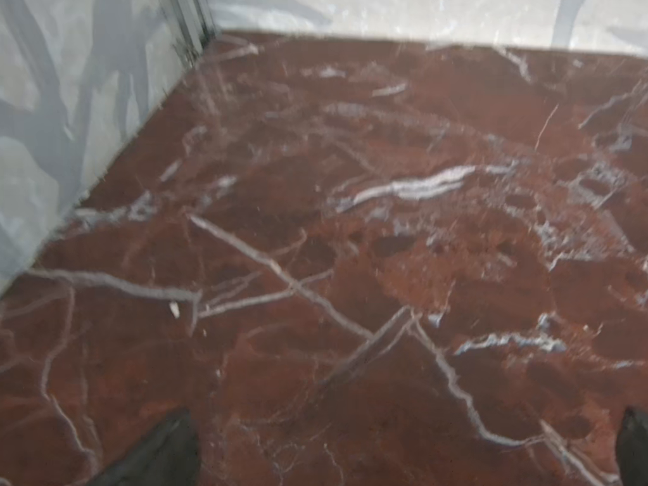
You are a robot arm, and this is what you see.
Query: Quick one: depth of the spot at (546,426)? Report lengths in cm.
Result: Approximately 18.5 centimeters.
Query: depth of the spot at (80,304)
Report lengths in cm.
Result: That's 26.5 centimeters.
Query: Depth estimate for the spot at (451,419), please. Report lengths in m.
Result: The camera is 0.195 meters from the spot at (451,419).
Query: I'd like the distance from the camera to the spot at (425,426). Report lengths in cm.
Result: Roughly 19.6 centimeters.
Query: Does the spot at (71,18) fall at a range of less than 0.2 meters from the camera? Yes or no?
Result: no
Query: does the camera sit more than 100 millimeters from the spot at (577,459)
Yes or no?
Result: yes
